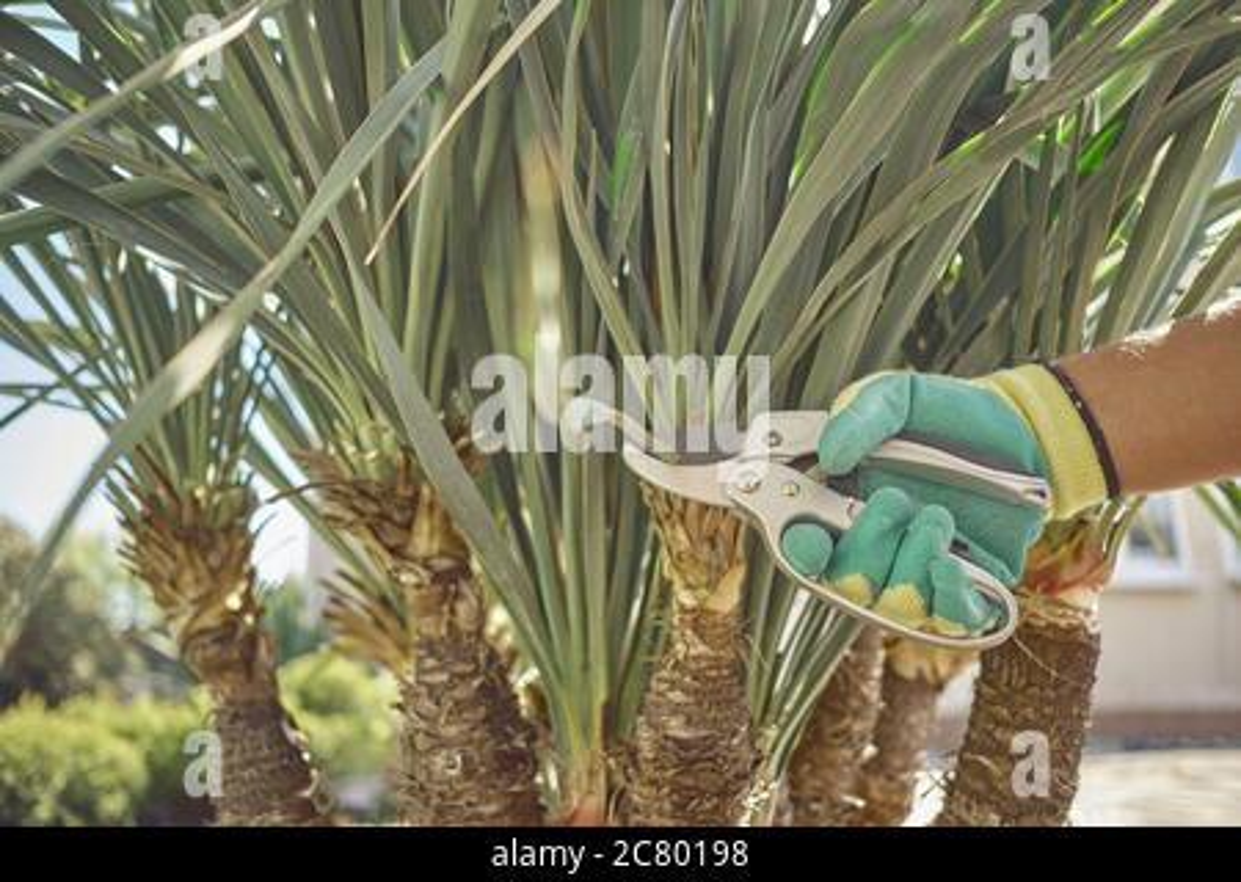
The yellow glove cuff located at <1054, 436> from the green gardening glove located at <936, 505>, distance? A rough figure will do.
72 millimetres.
I'm wondering how far the second yucca trunk located at <442, 651> is from the pruning shears located at <812, 497>. A rough figure will do.
250 millimetres.
depth from camera for the green gardening glove
A rough figure will do.
1012 millimetres.
Report the depth value at the second yucca trunk located at <442, 651>. A rough figure will do.
1159 millimetres.
Measure pixel <1187, 128> to pixel <467, 15>, straight line. A rough figure will do.
423 millimetres.
Pixel <467, 15> and pixel <679, 673>: which is further from the camera?
Pixel <679, 673>.
